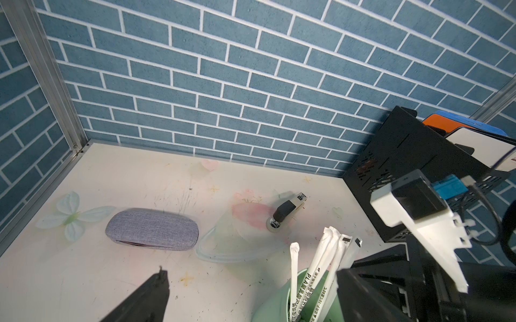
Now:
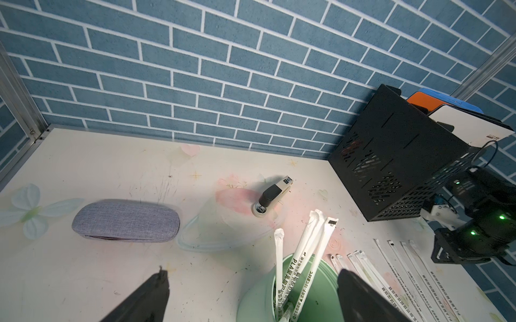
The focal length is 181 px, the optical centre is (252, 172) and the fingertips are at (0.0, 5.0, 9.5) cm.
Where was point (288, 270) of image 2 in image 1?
[302, 285]
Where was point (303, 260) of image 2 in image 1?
[317, 275]
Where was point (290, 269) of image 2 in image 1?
[304, 283]
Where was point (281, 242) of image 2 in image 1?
[297, 255]
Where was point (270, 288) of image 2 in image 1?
[285, 301]
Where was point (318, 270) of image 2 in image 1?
[331, 286]
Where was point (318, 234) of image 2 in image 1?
[332, 251]
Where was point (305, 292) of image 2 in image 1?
[319, 308]
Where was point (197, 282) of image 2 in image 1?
[212, 291]
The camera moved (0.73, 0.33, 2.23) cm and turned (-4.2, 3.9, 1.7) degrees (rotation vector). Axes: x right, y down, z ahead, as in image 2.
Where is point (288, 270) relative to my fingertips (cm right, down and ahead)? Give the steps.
Match in image 1: (302, 285)
Lens distortion: small
Corrected for the turn = (302, 285) rotated by (4.2, -3.9, -1.7) degrees = (290, 264)
Parallax in y = 264 - 270 = -6 px, too small to triangulate
Depth by eye ~ 22.9 cm
Right of the camera ~ 4.6 cm
Down from the camera ~ 11.7 cm
From the fingertips = (right, down, depth) - fingertips = (4.6, 11.7, 22.9) - (0.0, 5.0, 9.5) = (4.6, 6.7, 13.4) cm
If I closed now, would that point be between the fingertips? no
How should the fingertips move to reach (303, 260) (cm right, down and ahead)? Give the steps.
Match in image 1: (317, 275)
Lens distortion: small
Corrected for the turn = (317, 275) rotated by (4.2, -3.9, -1.7) degrees = (304, 254)
Parallax in y = 254 - 260 = -6 px, too small to triangulate
Depth by eye ~ 23.0 cm
Right of the camera ~ 6.5 cm
Down from the camera ~ 10.5 cm
From the fingertips = (right, down, depth) - fingertips = (6.5, 10.5, 23.0) - (0.0, 5.0, 9.5) = (6.5, 5.5, 13.5) cm
If I closed now, would that point be between the fingertips? no
